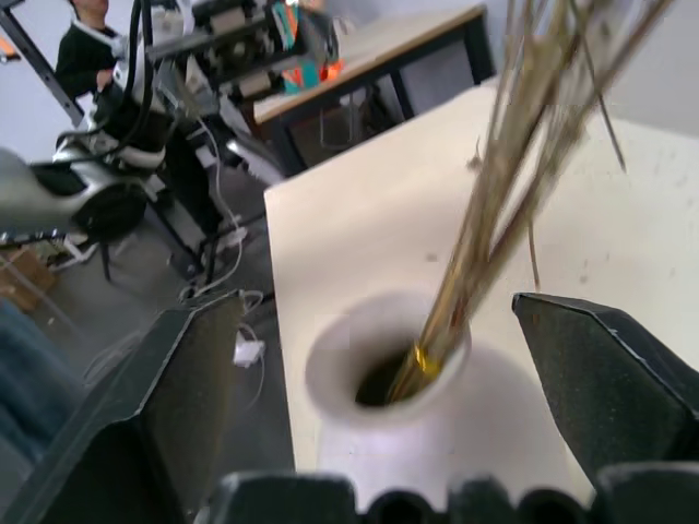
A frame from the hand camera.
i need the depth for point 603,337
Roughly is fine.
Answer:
Around 7 centimeters.
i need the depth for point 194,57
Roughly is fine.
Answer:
Around 24 centimeters.
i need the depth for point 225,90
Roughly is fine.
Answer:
Around 26 centimeters.
